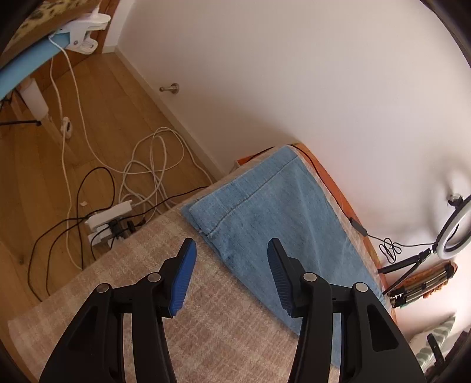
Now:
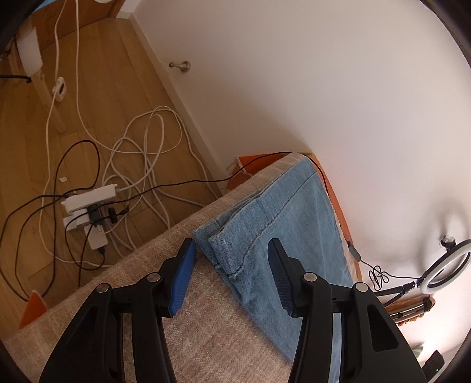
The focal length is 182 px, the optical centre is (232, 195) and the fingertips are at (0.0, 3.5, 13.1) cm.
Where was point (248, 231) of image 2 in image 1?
[224, 205]
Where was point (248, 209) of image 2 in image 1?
[222, 190]
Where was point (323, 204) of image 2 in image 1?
[308, 184]
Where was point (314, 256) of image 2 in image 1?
[299, 227]
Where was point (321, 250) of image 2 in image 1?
[308, 222]
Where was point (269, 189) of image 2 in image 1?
[244, 175]
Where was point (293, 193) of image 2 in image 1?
[271, 176]
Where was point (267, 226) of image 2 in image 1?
[242, 202]
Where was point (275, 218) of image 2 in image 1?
[250, 196]
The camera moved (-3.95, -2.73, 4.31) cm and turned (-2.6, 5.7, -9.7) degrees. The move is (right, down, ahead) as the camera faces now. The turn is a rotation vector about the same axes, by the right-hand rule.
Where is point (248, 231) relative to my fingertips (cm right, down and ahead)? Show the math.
In image 1: (224, 205)
Lens distortion: small
With the camera's turn undone = (224, 205) rotated by (2.6, -5.7, 9.7) degrees = (205, 194)
Parallax in x = 205 - 248 = -43 px
Pixels from centre = 205 - 232 = -27 px
Depth = (focal length * move right - pixels from centre * move ahead) / parallax = (182 * (-3.95) - (-27) * 4.31) / (-43) = (-718.9 - (-116.37)) / (-43) = -602.53 / (-43) = 14.0 cm
Right of the camera = (x - centre x) * depth / focal length = (248 - 232) * 14.0 / 182 = 1.2 cm
Down from the camera = (y - centre y) * depth / focal length = (231 - 195) * 14.0 / 182 = 2.8 cm
Offset = (right, down, depth) - fingertips = (1.2, 2.8, 14.0) - (0.0, 3.5, 13.1) = (1.2, -0.7, 0.9) cm
Would closing now pinch that exact spot? maybe
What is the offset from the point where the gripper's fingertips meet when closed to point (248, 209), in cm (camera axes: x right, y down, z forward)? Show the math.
In image 1: (222, 190)
Lens distortion: small
With the camera's turn undone = (222, 190) rotated by (2.6, -5.7, 9.7) degrees = (205, 178)
Parallax in x = 205 - 248 = -43 px
Pixels from centre = 205 - 232 = -27 px
Depth = (focal length * move right - pixels from centre * move ahead) / parallax = (182 * (-3.95) - (-27) * 4.31) / (-43) = (-718.9 - (-116.37)) / (-43) = -602.53 / (-43) = 14.0 cm
Right of the camera = (x - centre x) * depth / focal length = (248 - 232) * 14.0 / 182 = 1.2 cm
Down from the camera = (y - centre y) * depth / focal length = (209 - 195) * 14.0 / 182 = 1.1 cm
Offset = (right, down, depth) - fingertips = (1.2, 1.1, 14.0) - (0.0, 3.5, 13.1) = (1.2, -2.4, 0.9) cm
Would closing now pinch that exact spot? no
